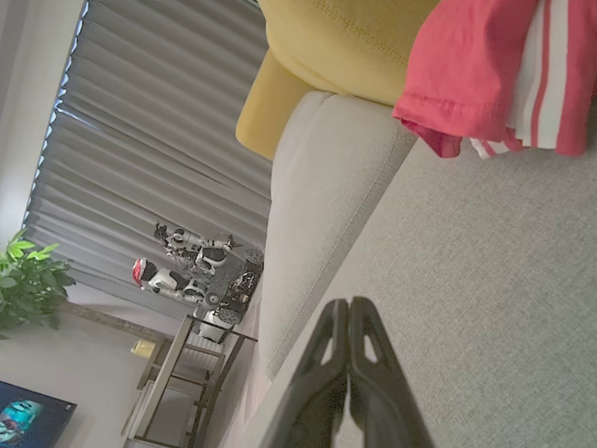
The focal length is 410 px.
Find the distance between the plant at (x=17, y=283) and the camera. Roughly is fine. Spell it out. three hundred thirty-one centimetres
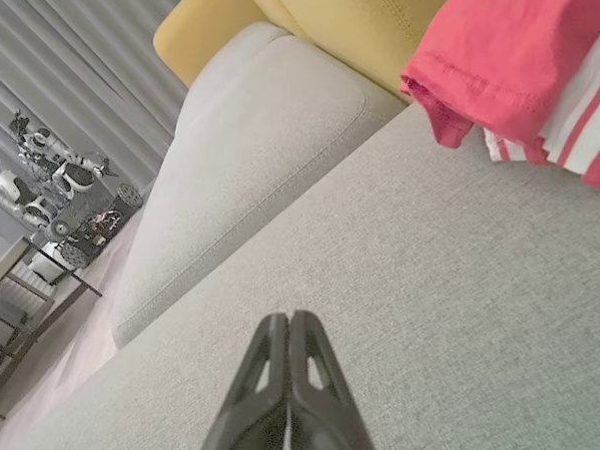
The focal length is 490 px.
Find the distance between point (x=407, y=289) and the camera. Roughly is fine. Spell it out. twenty-five centimetres
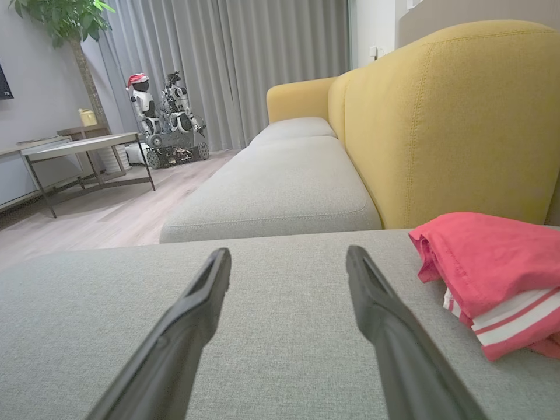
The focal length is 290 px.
Find the distance between the low table at (x=86, y=146) and the camera. Roughly is fine. Spell it out. two hundred four centimetres
